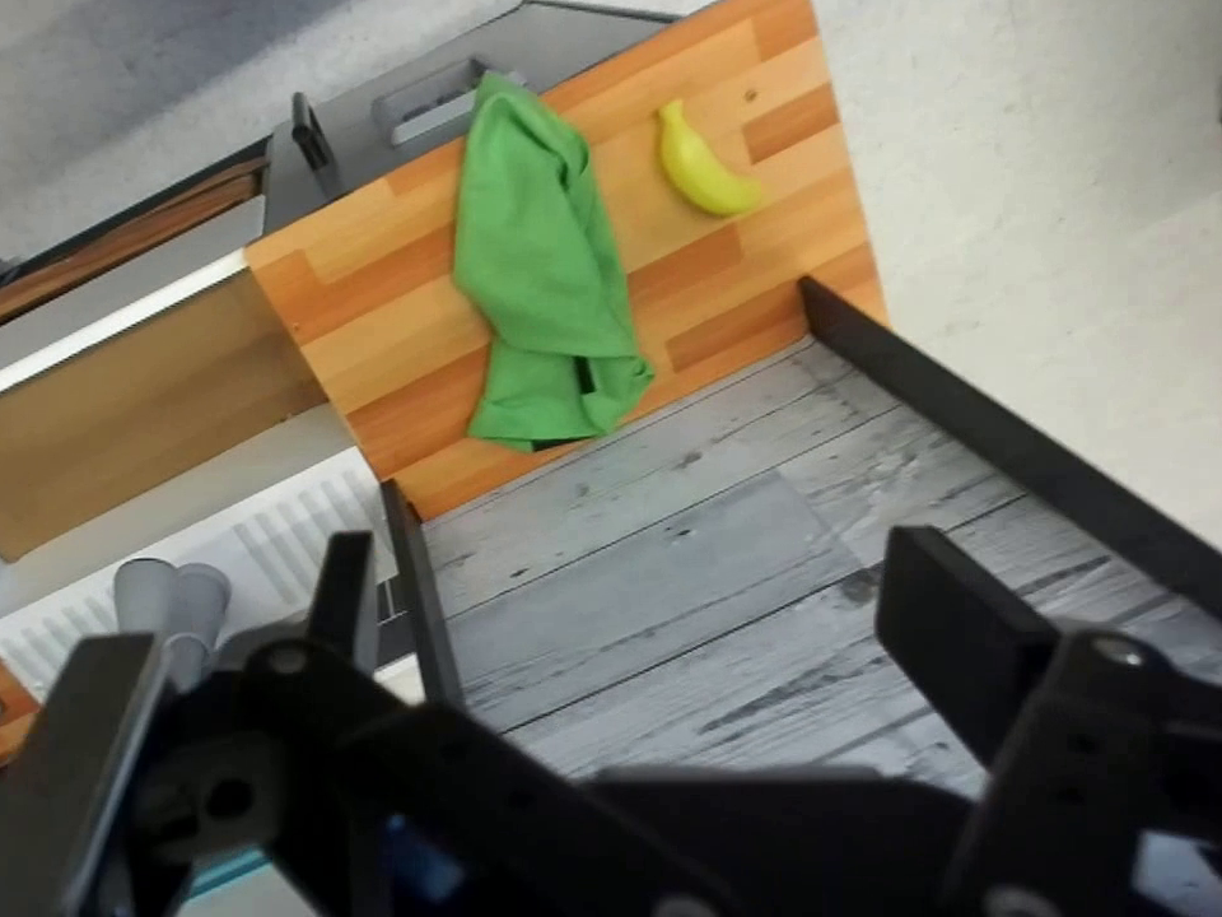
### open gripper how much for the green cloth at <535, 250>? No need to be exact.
Around 0.11 meters across.

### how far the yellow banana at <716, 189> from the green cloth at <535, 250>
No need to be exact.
Straight line: 0.12 meters.

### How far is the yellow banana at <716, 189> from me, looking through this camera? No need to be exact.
0.59 meters.

